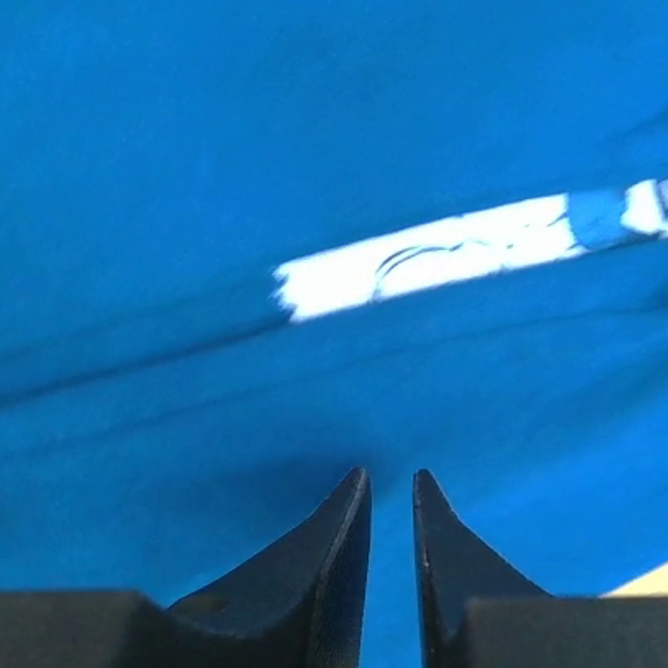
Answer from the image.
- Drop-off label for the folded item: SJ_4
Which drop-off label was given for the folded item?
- The drop-off label is SJ_4.
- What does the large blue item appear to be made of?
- It appears to be made of soft cloth.
- Relative to where the hand is now, is the white print strip near (445, 264) left or right?
- Right.
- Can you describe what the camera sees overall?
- Most of the view is filled with blue fabric that has a few soft creases. A folded edge runs across it, with a white printed area showing along part of the fold. Two dark gripper fingers reach in from the bottom, and a small pale yellowish patch shows in the lower right corner.
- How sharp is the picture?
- It is rather soft and slightly blurry, with little fine detail visible.
